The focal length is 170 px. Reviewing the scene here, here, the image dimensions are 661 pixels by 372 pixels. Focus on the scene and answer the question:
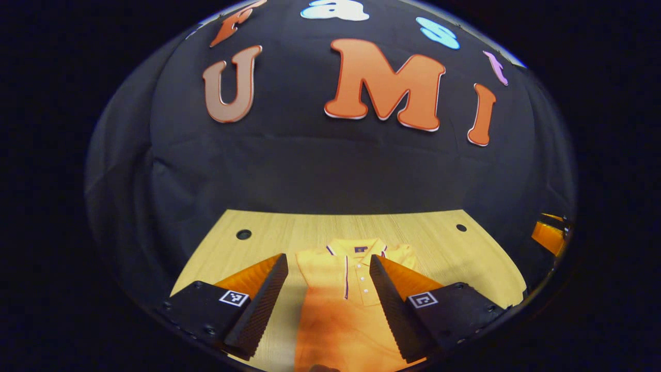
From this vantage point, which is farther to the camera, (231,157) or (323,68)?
(231,157)

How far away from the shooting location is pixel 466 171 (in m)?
0.565

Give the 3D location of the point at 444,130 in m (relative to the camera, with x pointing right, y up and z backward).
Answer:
(0.423, 0.252, -0.467)

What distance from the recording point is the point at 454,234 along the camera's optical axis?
1.733 ft

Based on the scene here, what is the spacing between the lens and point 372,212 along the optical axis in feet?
2.166

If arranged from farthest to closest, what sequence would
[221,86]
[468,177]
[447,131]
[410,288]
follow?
[468,177] > [447,131] > [221,86] > [410,288]

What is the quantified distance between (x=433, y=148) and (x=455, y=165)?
15.4 cm

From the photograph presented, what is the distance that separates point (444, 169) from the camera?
1.809 feet

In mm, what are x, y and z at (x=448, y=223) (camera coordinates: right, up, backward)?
(545, -173, -610)

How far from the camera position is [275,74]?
360 mm

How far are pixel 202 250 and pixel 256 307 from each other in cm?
53.2

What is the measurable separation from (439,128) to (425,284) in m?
0.602

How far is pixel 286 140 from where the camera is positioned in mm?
481

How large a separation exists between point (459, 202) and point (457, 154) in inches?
13.29

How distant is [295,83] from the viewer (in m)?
0.385

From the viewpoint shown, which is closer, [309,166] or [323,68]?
[323,68]

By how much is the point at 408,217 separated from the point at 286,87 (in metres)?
0.726

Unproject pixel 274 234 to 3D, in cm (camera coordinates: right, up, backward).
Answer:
(-19.3, -17.3, -53.2)

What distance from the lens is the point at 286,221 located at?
0.606 meters

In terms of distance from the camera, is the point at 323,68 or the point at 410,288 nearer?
the point at 410,288

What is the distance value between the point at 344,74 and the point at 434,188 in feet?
1.945

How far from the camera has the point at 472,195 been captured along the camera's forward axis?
2.197 ft

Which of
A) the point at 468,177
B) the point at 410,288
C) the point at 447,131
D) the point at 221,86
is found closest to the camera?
the point at 410,288
